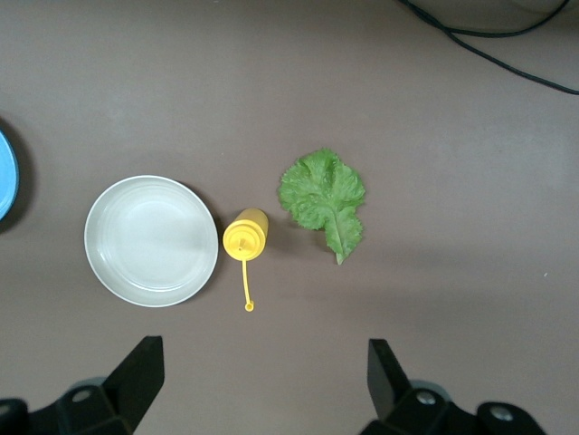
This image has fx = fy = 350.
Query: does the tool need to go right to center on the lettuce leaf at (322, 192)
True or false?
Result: True.
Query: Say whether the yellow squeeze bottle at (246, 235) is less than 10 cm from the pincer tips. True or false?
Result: False.
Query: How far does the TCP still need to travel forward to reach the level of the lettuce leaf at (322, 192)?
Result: Around 35.7 cm.
